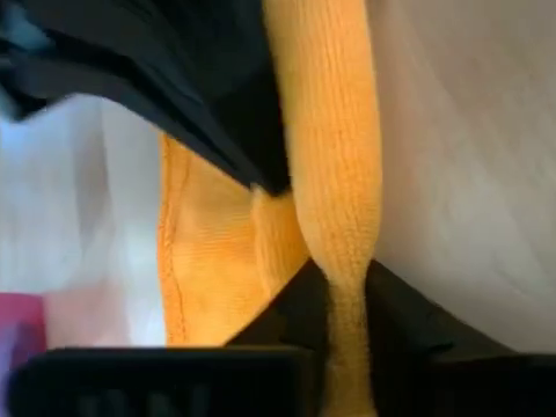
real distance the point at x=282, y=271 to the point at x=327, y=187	1.2 inches.
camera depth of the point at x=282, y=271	4.2 inches.
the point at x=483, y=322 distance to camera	3.1 inches.
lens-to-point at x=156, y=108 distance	4.3 inches.
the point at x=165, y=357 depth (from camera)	1.4 inches.
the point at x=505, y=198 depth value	3.1 inches.
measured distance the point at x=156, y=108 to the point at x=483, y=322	4.0 inches.
